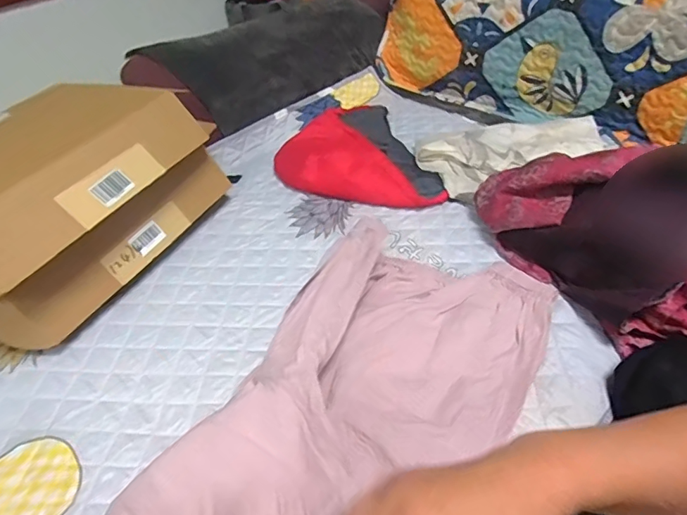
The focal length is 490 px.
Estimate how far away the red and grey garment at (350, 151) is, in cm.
88.5
